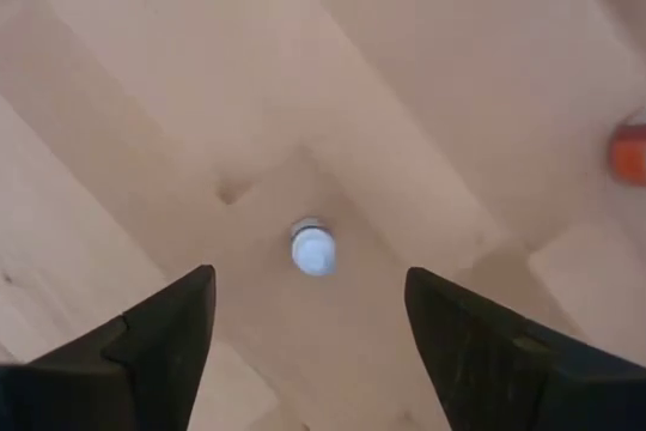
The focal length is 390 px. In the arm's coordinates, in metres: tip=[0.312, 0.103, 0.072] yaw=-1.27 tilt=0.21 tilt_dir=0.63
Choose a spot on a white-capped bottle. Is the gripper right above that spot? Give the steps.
White-capped bottle: pixel (312, 250)
Where the gripper would land: (317, 246)
Error right in the image: about -0.002 m
Error up in the image: about -0.002 m
Image right, in the arm's axes = (cos(yaw), sin(yaw)) = (cos(-1.27), sin(-1.27)) = (0.296, -0.955)
Image up, in the arm's axes = (-sin(yaw), cos(yaw)) = (0.955, 0.296)
Move = error right * image right + error up * image up = -0.002 * (0.296, -0.955) + (-0.002) * (0.955, 0.296) = (-0.003, 0.001) m
Target = tip + move = (0.312, 0.103) + (-0.003, 0.001) = (0.309, 0.104) m
Distance to move = sqrt((-0.003)^2 + 0.001^2) = 0.003 m
Lined up (within 0.02 m)? 0.003 < 0.02, so yes
